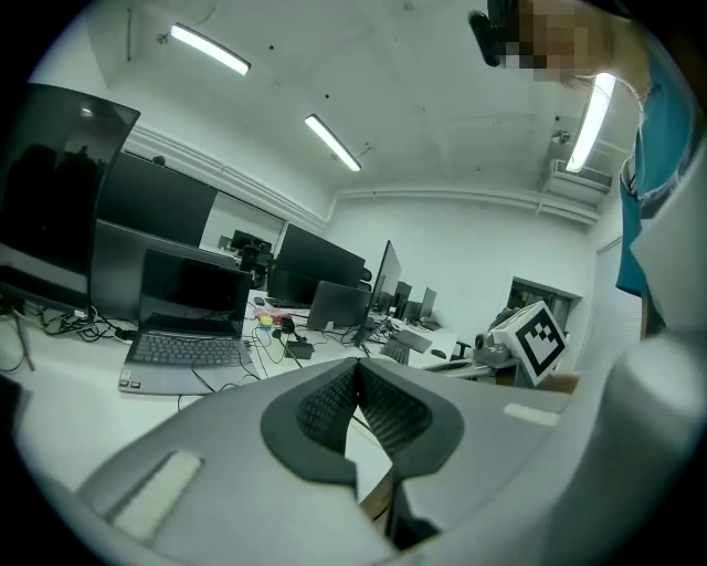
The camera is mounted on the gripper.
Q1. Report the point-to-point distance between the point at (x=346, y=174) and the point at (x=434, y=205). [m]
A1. approx. 2.06 m

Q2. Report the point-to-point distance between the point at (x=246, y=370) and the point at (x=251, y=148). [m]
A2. approx. 3.35 m

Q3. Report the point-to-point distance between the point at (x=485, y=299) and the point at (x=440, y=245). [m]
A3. approx. 1.03 m

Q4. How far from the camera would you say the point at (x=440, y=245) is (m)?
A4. approx. 2.41 m

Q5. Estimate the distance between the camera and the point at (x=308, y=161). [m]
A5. approx. 2.96 m

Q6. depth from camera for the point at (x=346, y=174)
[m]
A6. approx. 3.38 m

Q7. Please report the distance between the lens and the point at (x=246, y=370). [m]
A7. approx. 0.34 m

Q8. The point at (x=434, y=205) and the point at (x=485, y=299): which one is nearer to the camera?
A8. the point at (x=485, y=299)

